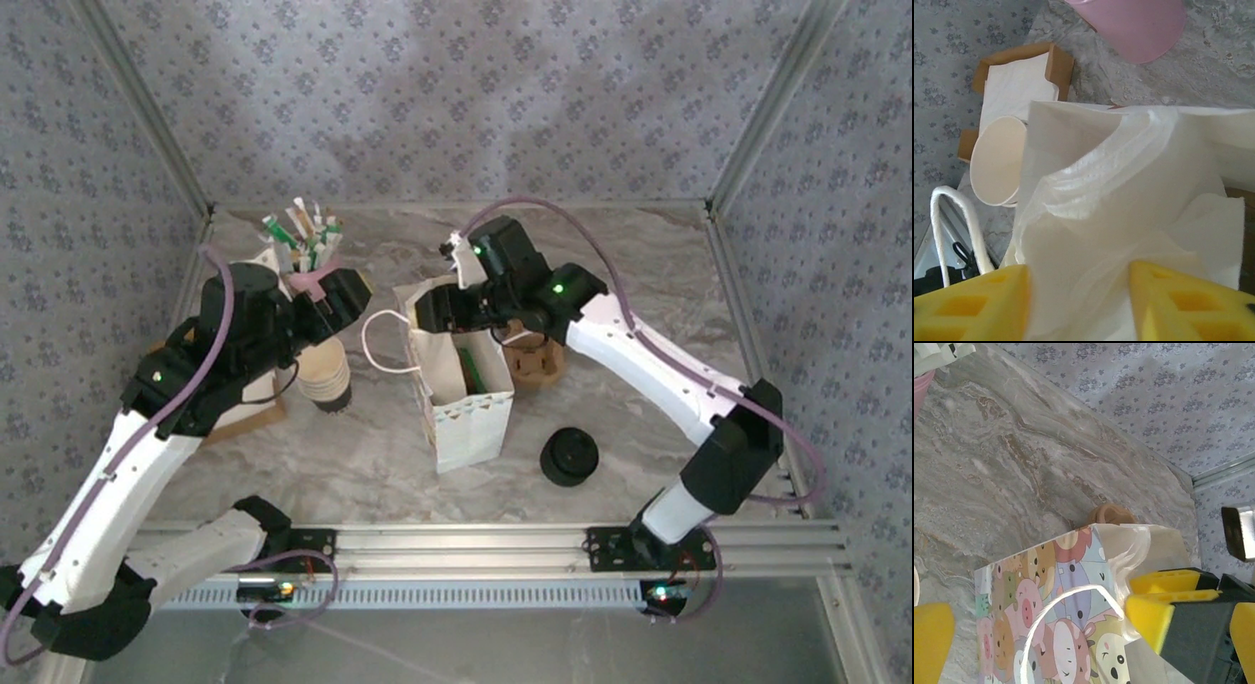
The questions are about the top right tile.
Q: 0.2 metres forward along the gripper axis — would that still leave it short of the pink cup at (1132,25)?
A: Yes
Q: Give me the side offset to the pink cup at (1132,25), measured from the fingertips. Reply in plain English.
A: Just about 0.066 metres to the right.
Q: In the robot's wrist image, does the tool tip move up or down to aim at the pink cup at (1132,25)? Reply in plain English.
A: Shift up.
